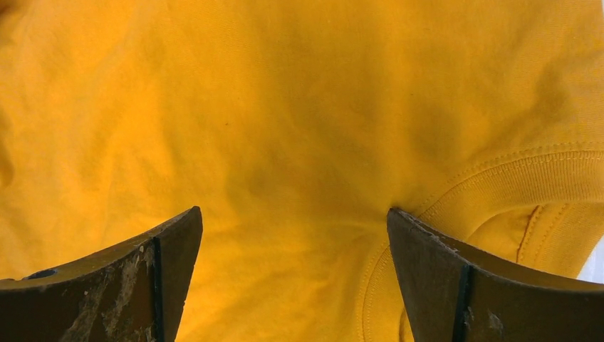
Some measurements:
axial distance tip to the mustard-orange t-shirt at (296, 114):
0.04m
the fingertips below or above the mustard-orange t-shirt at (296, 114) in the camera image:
below
